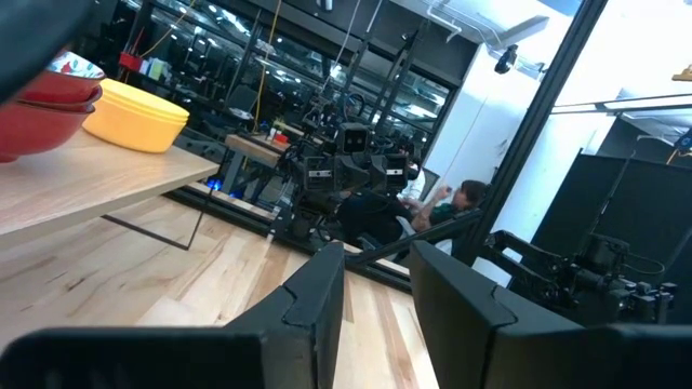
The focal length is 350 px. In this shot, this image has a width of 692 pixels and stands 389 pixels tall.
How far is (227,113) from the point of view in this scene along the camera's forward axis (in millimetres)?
4386

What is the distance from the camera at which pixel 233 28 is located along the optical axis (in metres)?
4.228

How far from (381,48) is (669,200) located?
349.3cm

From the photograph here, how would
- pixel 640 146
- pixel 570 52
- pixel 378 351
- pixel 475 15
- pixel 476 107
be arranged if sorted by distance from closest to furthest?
pixel 378 351 < pixel 570 52 < pixel 640 146 < pixel 475 15 < pixel 476 107

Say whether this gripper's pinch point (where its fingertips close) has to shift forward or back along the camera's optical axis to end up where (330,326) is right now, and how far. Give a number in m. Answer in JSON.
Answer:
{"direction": "back", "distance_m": 0.035}

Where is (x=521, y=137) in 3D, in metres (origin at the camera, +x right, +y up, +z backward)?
(0.362, 0.126, -0.727)

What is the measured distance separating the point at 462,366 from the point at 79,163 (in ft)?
1.162

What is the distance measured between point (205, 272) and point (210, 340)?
0.528 metres

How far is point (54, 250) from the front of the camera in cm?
41.4

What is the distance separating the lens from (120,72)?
4.019 m

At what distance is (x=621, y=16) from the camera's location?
3.375 meters

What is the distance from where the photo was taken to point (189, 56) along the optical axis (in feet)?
13.779

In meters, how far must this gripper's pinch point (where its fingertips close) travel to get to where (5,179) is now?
0.263

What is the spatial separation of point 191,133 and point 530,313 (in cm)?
483.6

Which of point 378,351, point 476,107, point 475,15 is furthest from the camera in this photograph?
point 476,107

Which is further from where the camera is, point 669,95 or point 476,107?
point 476,107

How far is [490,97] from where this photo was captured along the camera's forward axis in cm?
460.5

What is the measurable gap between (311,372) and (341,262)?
0.118 ft

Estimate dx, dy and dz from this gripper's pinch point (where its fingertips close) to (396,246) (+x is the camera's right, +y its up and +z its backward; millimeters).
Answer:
(96, -89, -664)

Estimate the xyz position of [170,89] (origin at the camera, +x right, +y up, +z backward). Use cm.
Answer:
(-216.5, 132.5, -422.7)

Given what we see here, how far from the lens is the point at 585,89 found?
364.5 centimetres

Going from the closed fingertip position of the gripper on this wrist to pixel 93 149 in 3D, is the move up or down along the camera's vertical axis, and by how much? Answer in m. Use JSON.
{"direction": "up", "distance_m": 0.068}

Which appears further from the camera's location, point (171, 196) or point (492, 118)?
point (492, 118)

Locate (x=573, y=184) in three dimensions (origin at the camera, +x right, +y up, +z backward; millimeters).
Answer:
(1852, 113, -2855)

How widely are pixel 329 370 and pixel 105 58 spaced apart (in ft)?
16.679

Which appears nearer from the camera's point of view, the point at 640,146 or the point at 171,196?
the point at 171,196

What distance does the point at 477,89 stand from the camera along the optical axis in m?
4.601
